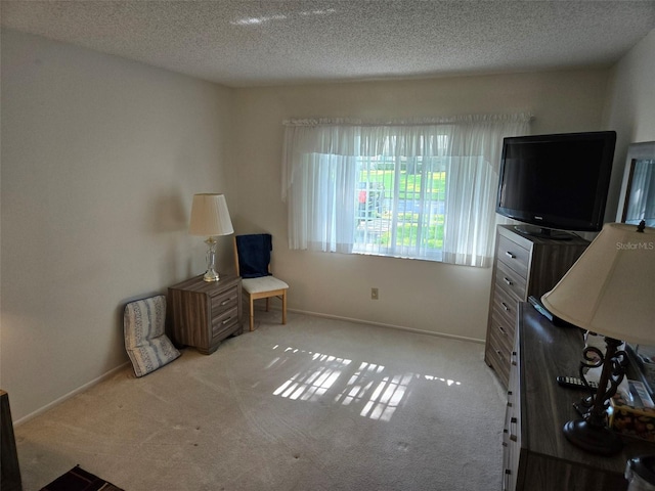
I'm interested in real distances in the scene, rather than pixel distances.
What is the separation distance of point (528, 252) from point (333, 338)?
2.00m

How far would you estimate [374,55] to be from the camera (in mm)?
2686

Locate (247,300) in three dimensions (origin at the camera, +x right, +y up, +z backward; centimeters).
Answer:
(-93, -63, -426)

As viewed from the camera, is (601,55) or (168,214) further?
(168,214)

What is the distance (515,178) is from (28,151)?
333 cm

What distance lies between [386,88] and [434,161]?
0.84 meters

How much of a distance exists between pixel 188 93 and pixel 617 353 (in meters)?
3.67

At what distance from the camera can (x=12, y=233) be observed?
224 centimetres

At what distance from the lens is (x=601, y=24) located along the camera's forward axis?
1.99 m

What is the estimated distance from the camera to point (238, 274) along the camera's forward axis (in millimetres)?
3928

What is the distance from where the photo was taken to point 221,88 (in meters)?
3.91

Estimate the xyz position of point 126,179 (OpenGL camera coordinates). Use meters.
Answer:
(-1.61, 0.53, -2.95)

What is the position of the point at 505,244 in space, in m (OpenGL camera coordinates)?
(1.36, 0.00, -2.83)

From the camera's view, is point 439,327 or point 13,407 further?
point 439,327

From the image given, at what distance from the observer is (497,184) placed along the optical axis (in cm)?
321

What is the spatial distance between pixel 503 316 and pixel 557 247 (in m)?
0.74

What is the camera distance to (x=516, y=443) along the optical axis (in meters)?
1.33

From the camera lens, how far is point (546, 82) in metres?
3.03

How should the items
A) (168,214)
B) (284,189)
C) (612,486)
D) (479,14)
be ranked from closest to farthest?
(612,486)
(479,14)
(168,214)
(284,189)

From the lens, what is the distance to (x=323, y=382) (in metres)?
2.91

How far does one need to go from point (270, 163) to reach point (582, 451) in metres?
3.63

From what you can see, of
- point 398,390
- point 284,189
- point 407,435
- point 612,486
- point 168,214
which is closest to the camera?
point 612,486

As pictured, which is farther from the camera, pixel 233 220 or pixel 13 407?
pixel 233 220
